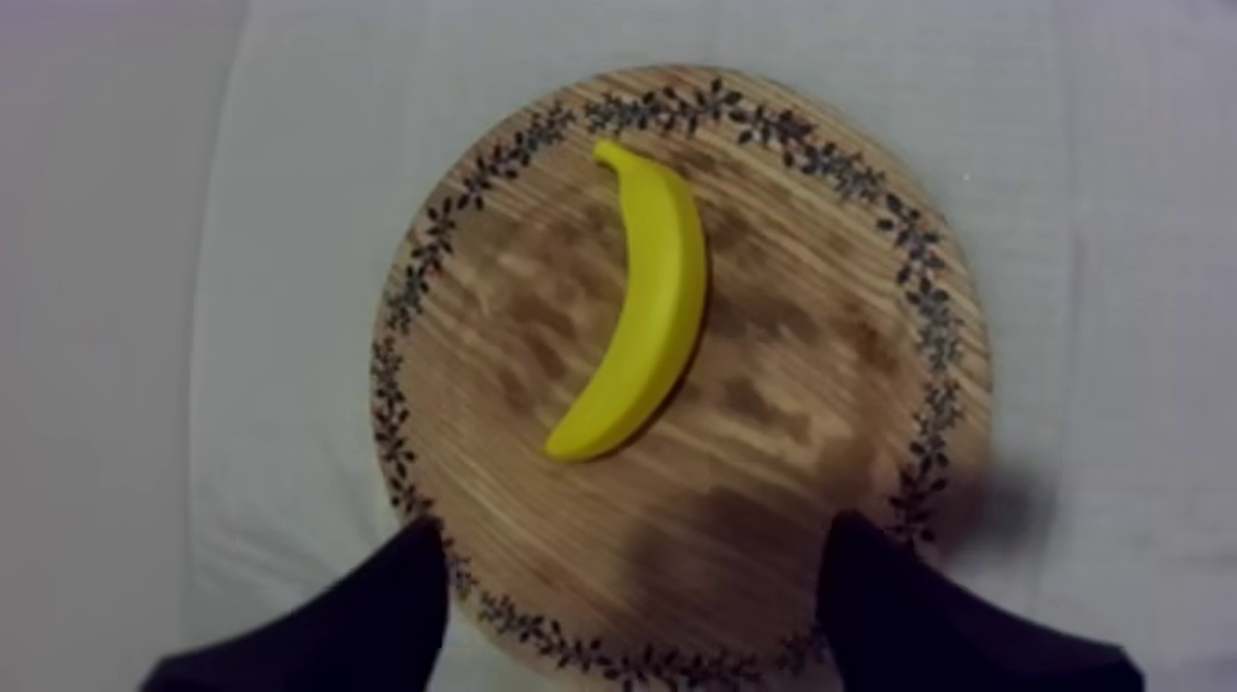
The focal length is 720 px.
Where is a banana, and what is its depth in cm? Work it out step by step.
Pixel: (647, 356)
Edges: (612, 448), (659, 165)
Size in pixels = √((659 − 612)² + (448 − 165)²) = 287 px
Actual size ≈ 13.9 cm
Depth = focal length × actual size / size in pixels = 720 × 13.9 / 287 = 34.9 cm
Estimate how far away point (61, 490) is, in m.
0.398
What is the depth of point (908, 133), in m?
0.303
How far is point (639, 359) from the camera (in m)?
0.329
